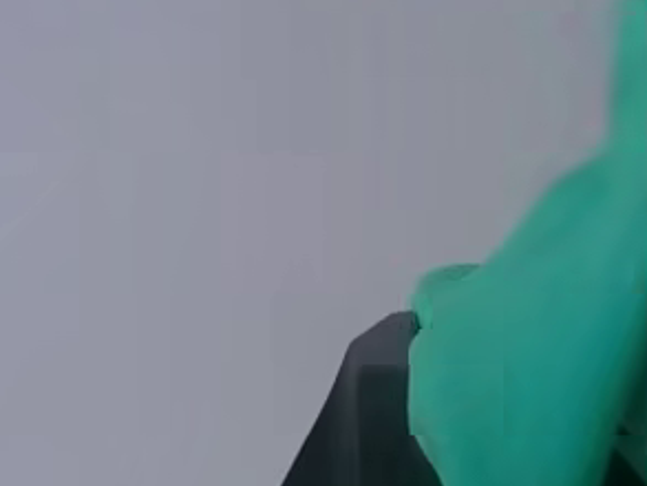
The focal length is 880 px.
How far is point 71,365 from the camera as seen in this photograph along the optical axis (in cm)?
51.3

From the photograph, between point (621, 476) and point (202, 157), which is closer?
point (621, 476)

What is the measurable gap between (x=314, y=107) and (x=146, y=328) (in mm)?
164

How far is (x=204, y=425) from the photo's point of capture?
1.671ft

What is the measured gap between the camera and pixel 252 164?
522 millimetres

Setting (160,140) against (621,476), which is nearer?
(621,476)

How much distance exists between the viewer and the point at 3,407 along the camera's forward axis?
0.51m

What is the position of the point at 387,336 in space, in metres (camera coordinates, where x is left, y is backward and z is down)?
(-0.006, -0.081, 0.009)

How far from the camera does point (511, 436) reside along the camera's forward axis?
0.07 metres

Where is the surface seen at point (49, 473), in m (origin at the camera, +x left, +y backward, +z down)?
(0.159, -0.509, 0.134)

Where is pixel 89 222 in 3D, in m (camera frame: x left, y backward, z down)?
(0.137, -0.518, -0.012)

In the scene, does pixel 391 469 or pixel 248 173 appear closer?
pixel 391 469

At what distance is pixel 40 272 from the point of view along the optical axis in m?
0.52

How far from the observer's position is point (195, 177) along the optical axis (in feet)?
1.71

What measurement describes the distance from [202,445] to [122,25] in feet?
0.82

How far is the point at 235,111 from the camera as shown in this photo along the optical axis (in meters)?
0.52

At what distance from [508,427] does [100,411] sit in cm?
47.6

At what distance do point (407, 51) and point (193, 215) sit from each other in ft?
0.53

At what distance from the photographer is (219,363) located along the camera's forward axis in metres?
0.51

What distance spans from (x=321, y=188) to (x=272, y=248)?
0.05 m
